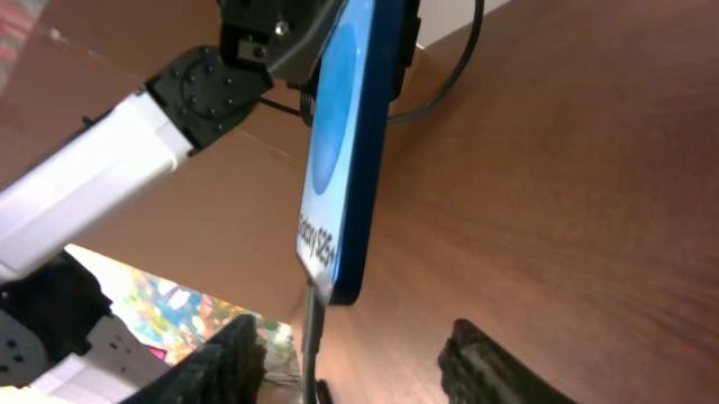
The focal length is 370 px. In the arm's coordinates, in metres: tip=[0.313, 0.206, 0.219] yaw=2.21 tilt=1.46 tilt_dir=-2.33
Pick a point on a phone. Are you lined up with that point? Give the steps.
Phone: at (357, 69)
Spot straight below the gripper: (355, 334)
Gap right in the picture ~ 0.048 m
Gap up in the picture ~ 0.038 m
Picture right, in the arm's axes = (cos(yaw), sin(yaw)) = (cos(2.21), sin(2.21)) = (-0.597, 0.803)
Picture up, in the arm's axes = (-sin(yaw), cos(yaw)) = (-0.803, -0.597)
Move = gap right * picture right + gap up * picture up = 0.048 * (-0.597, 0.803) + 0.038 * (-0.803, -0.597) = (-0.059, 0.016) m
Goal = tip + move = (0.313, 0.206) + (-0.059, 0.016) = (0.254, 0.222) m
Length of the move = sqrt((-0.059)**2 + 0.016**2) = 0.061 m
Lined up (within 0.02 m)? 0.061 >= 0.02, so no
